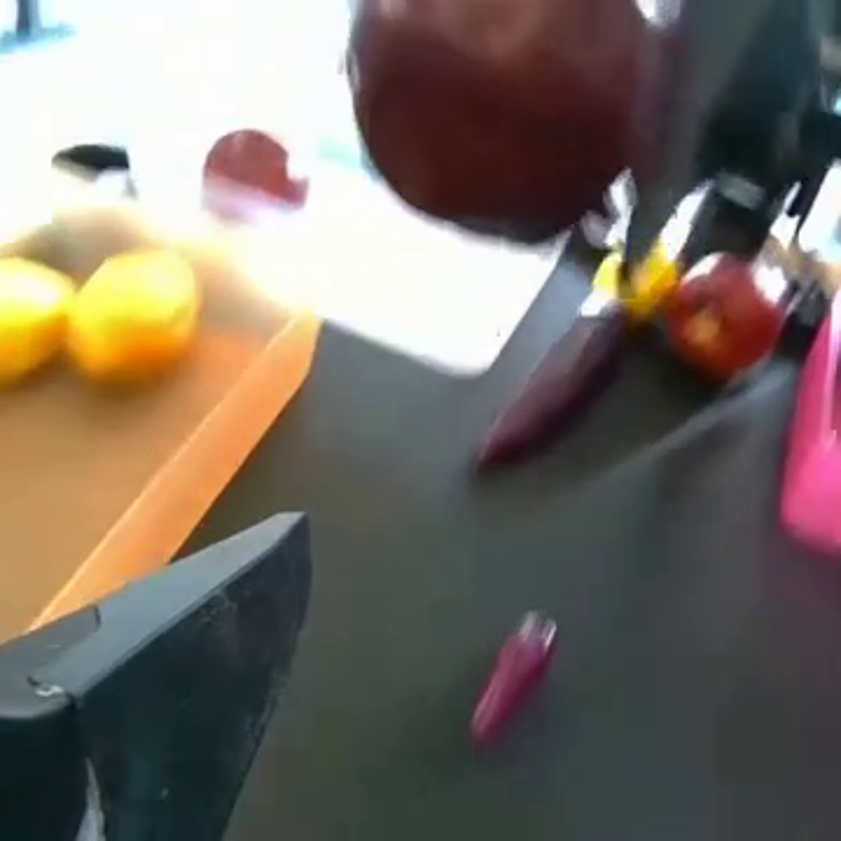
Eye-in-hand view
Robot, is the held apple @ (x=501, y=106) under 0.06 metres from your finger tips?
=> No
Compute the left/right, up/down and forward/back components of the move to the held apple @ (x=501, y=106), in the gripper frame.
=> Left by 0.012 metres; up by 0.065 metres; forward by 0.078 metres
